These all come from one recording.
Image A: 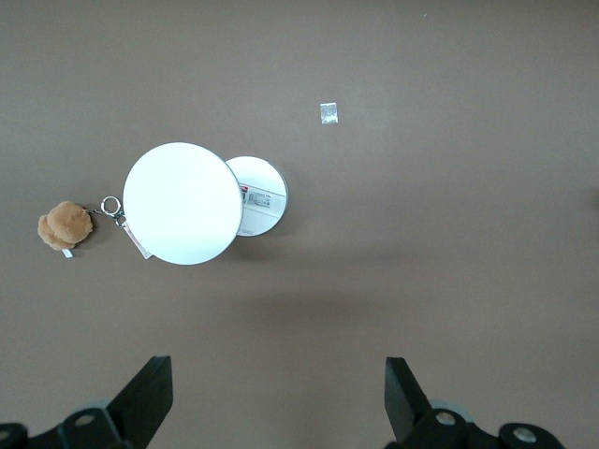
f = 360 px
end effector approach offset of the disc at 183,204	18.5 cm.
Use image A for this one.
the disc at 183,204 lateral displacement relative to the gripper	10.3 cm to the left.
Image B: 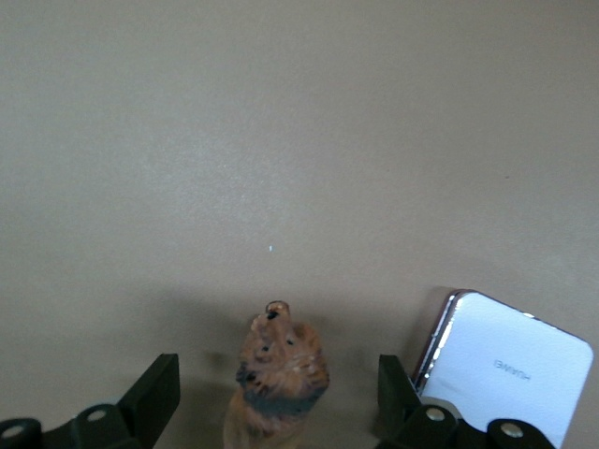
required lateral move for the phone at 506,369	Right.
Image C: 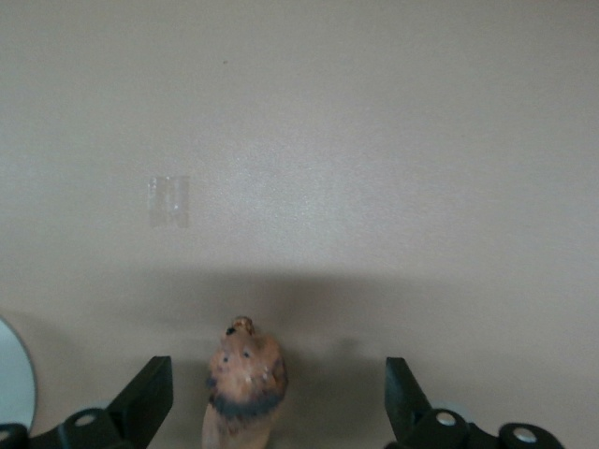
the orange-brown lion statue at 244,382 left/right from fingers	1.1 cm to the left.
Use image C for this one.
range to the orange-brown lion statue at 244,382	13.3 cm.
